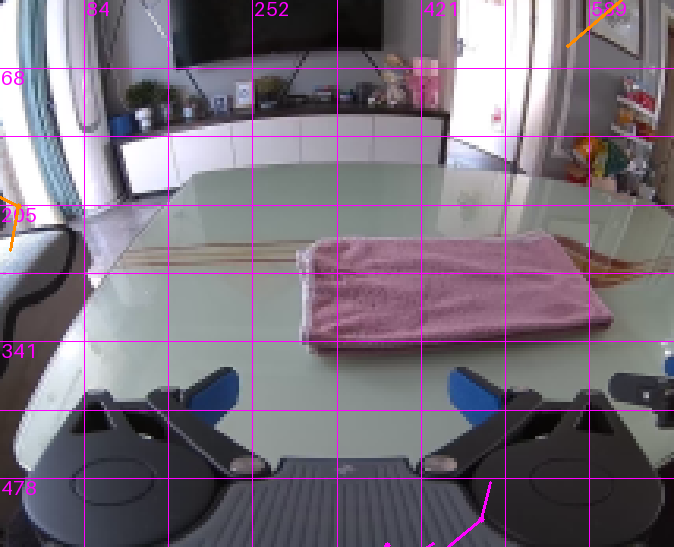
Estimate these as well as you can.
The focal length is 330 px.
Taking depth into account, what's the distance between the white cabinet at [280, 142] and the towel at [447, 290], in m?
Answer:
1.57
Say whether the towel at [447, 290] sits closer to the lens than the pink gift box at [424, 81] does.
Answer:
Yes
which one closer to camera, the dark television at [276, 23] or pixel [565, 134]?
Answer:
dark television at [276, 23]
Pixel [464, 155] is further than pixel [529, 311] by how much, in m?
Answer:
2.07
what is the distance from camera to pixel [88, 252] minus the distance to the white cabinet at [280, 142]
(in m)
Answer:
-0.90
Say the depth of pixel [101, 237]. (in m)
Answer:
1.53
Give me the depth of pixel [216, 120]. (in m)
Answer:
1.59
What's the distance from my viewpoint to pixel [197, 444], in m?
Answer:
0.06
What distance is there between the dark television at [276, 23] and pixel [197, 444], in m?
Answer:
1.99
